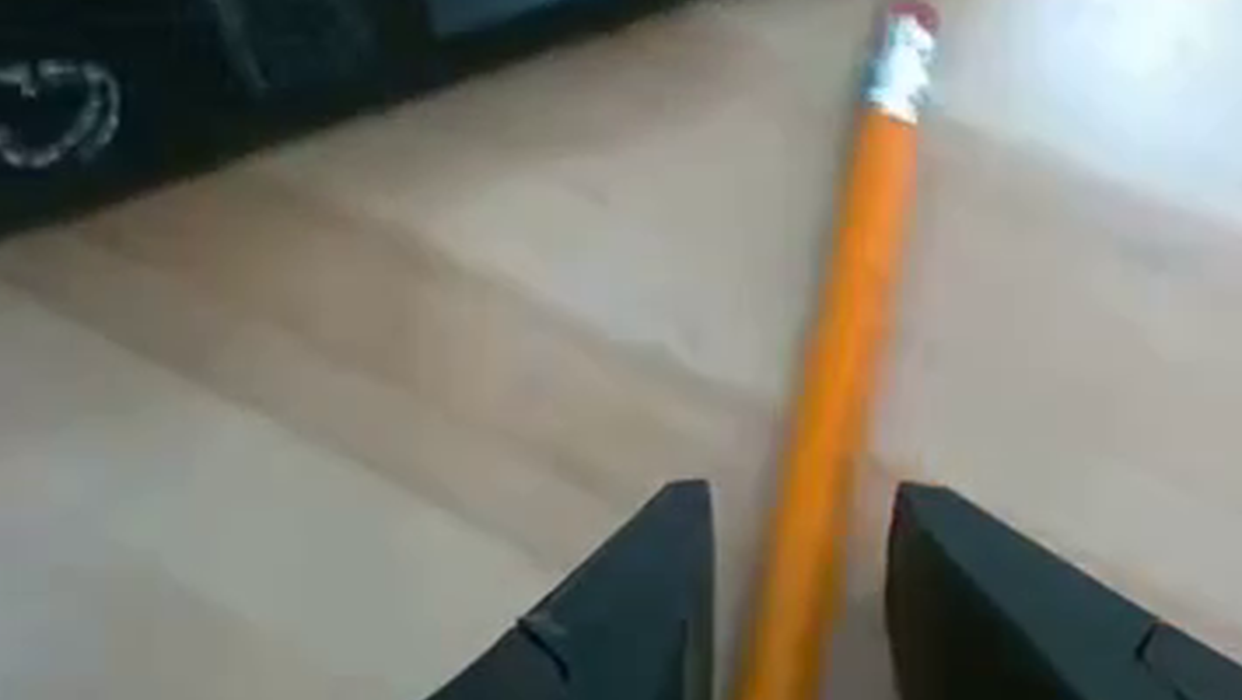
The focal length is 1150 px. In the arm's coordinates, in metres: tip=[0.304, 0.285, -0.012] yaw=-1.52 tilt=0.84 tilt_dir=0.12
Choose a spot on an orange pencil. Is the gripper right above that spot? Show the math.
Orange pencil: at (785, 691)
Going straight down, the gripper lands at: (824, 540)
Gap right in the picture: about -0.004 m
Gap up in the picture: about -0.014 m
Picture right, in the arm's axes = (cos(yaw), sin(yaw)) = (cos(-1.52), sin(-1.52)) = (0.051, -0.999)
Picture up, in the arm's axes = (-sin(yaw), cos(yaw)) = (0.999, 0.051)
Move = gap right * picture right + gap up * picture up = -0.004 * (0.051, -0.999) + (-0.014) * (0.999, 0.051) = (-0.014, 0.003) m
Goal = tip + move = (0.304, 0.285) + (-0.014, 0.003) = (0.290, 0.288) m
Length of the move = sqrt((-0.014)^2 + 0.003^2) = 0.014 m
Lined up (within 0.02 m)? 0.014 < 0.02, so yes
